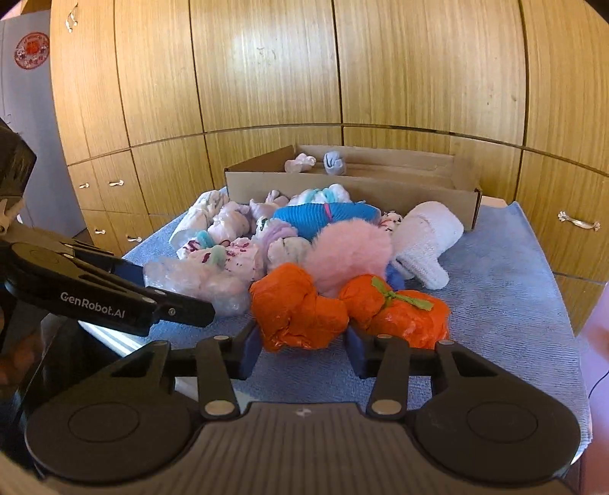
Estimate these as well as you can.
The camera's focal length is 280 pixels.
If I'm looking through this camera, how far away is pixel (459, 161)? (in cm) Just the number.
39.9

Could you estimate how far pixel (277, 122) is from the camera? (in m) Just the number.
0.508

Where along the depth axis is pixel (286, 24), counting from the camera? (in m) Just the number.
0.384

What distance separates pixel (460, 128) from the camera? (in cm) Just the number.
37.7

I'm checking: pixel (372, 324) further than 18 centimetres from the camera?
nope

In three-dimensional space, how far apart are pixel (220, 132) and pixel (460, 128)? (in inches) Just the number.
19.1

